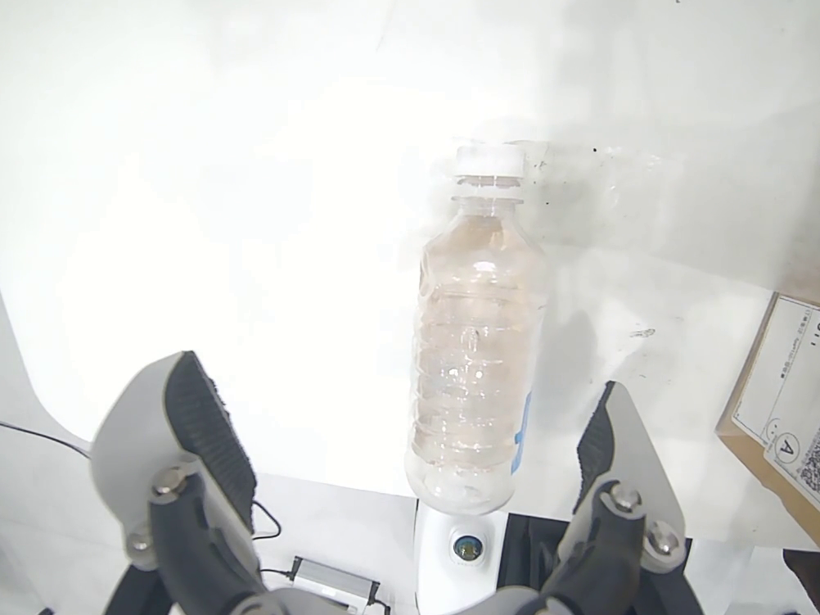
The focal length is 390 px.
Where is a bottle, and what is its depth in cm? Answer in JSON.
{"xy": [482, 276], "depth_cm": 17.1}
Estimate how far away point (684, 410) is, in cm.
23.6
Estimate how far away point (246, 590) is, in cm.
6.7
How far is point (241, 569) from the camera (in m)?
0.07
